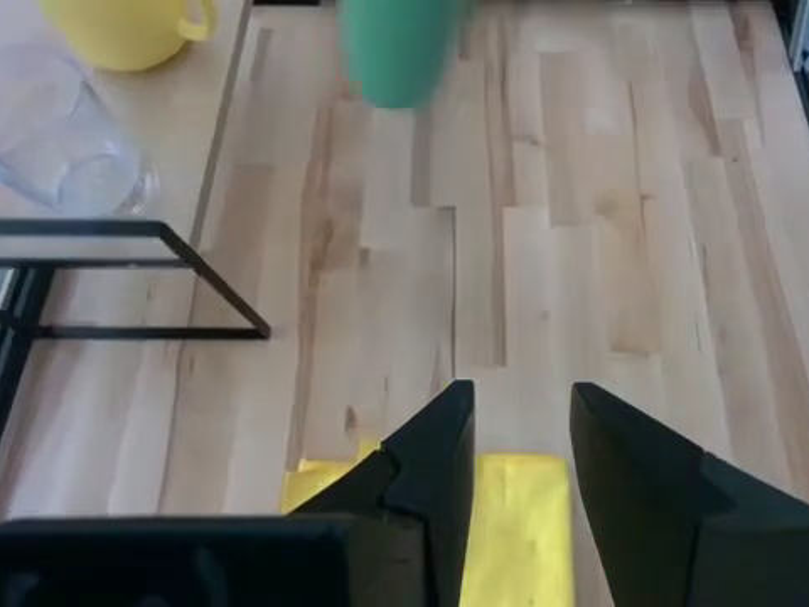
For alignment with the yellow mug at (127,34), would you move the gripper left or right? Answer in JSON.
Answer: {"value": "left"}
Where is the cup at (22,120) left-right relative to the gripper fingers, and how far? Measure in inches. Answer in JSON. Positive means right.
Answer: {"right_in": -10.2}
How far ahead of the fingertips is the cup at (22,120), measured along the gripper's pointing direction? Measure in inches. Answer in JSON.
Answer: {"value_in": 8.6}
